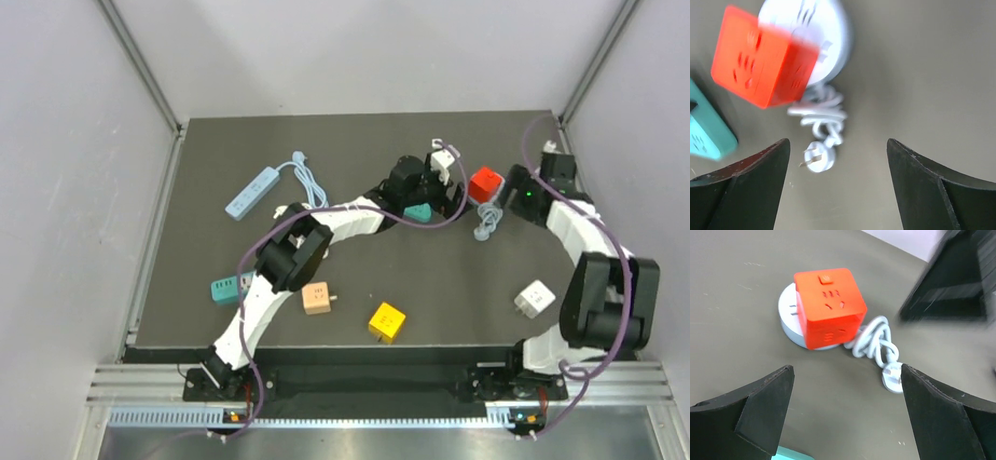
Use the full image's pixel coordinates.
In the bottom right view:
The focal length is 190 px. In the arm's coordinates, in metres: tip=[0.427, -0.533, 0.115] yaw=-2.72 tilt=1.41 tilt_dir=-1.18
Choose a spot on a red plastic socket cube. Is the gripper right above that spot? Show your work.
Red plastic socket cube: pixel (828, 306)
Spot straight below the gripper: (835, 397)
Offset right in the image ≈ -0.018 m
Offset up in the image ≈ 0.058 m
Image right, in the arm's axes = (cos(yaw), sin(yaw)) = (cos(-2.72), sin(-2.72)) = (-0.912, -0.409)
Image up, in the arm's axes = (-sin(yaw), cos(yaw)) = (0.409, -0.912)
Move = offset right × image right + offset up × image up = -0.018 × (-0.912, -0.409) + 0.058 × (0.409, -0.912) = (0.040, -0.046) m
Target = tip + move = (0.427, -0.533) + (0.040, -0.046) = (0.467, -0.579) m
Length of the move = √(0.040² + (-0.046)²) = 0.061 m
Lined up (within 0.02 m)? 0.061 ≥ 0.02, so no
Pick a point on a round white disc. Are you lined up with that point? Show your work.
Round white disc: pixel (788, 314)
Spot straight below the gripper: (835, 397)
Offset right in the image ≈ -0.064 m
Offset up in the image ≈ 0.086 m
Image right, in the arm's axes = (cos(yaw), sin(yaw)) = (cos(-2.72), sin(-2.72)) = (-0.912, -0.409)
Image up, in the arm's axes = (-sin(yaw), cos(yaw)) = (0.409, -0.912)
Move = offset right × image right + offset up × image up = -0.064 × (-0.912, -0.409) + 0.086 × (0.409, -0.912) = (0.094, -0.052) m
Target = tip + move = (0.427, -0.533) + (0.094, -0.052) = (0.521, -0.585) m
Length of the move = √(0.094² + (-0.052)²) = 0.107 m
Lined up (within 0.02 m)? 0.107 ≥ 0.02, so no
